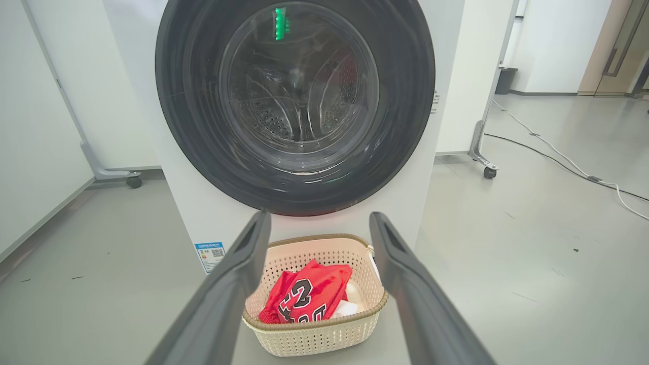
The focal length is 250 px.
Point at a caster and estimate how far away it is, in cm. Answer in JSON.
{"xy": [490, 173], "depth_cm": 120.4}
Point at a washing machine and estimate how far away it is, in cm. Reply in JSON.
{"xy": [291, 89], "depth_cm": 49.1}
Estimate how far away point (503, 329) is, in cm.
57.3
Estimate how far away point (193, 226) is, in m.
0.621
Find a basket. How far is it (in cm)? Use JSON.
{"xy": [321, 336], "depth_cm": 45.2}
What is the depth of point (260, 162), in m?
0.511
